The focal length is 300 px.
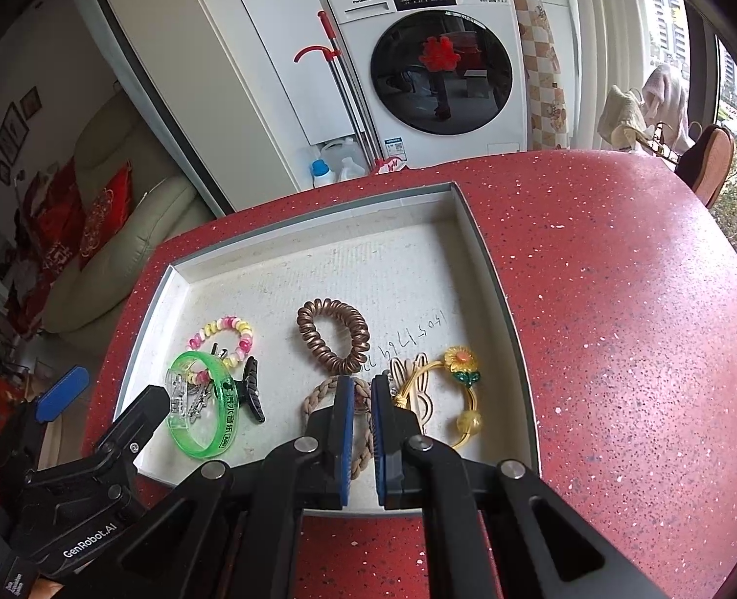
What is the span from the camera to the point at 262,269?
0.265 m

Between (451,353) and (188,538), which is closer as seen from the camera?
(188,538)

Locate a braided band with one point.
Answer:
(315, 397)

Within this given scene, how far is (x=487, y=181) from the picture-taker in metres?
0.261

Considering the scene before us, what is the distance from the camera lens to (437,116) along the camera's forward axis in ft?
3.043

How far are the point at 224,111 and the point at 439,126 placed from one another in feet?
2.411

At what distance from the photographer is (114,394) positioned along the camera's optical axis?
0.240m

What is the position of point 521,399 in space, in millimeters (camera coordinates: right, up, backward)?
(71, -45, -121)

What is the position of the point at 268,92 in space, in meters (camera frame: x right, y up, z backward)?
(-0.308, 0.662, -0.752)

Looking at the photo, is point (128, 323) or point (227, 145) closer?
point (128, 323)

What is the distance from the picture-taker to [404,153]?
106.2 centimetres

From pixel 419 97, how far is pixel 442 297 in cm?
98.6

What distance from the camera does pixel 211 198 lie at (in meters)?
0.928

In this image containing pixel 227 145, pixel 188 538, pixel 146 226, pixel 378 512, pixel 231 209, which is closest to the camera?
pixel 188 538

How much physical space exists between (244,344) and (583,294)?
9.55 inches

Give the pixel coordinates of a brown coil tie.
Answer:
(333, 334)

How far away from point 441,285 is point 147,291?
37.5cm

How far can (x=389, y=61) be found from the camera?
76.5 centimetres

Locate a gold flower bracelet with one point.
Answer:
(462, 362)

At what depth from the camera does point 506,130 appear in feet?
3.079

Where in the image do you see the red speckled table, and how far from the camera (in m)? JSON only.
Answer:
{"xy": [611, 318], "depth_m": 0.151}
